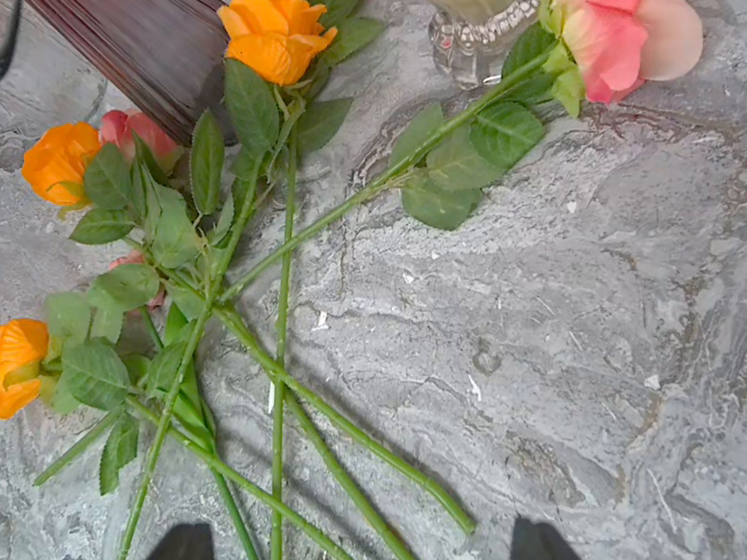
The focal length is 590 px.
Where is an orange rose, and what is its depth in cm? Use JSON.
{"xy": [278, 38], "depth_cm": 37.1}
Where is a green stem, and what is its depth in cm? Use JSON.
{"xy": [408, 470], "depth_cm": 29.8}
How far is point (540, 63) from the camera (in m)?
0.313
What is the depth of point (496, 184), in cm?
33.4
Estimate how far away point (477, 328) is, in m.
0.312
